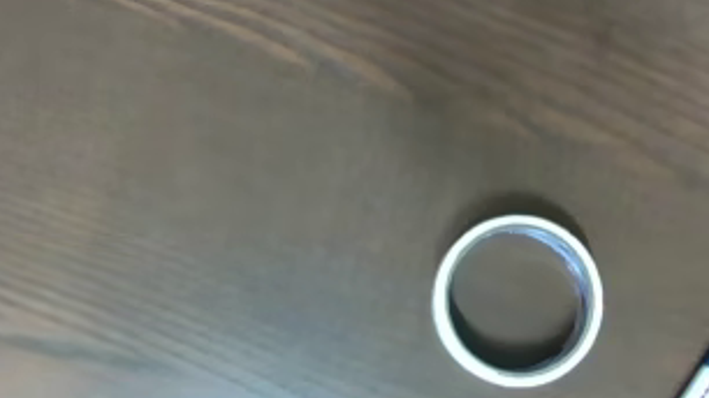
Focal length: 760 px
- How far away does the spot at column 38, row 68 sit from the point where this was shot (centimetres)?
- About 44 cm
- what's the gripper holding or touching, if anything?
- nothing that can be seen
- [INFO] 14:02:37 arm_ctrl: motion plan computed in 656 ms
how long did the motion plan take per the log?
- The motion plan took 656 ms.
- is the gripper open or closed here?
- Can't tell, no gripper fingers are clearly visible in the photo.
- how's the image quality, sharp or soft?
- It's soft and a bit blurry, with the wood grain smeared.
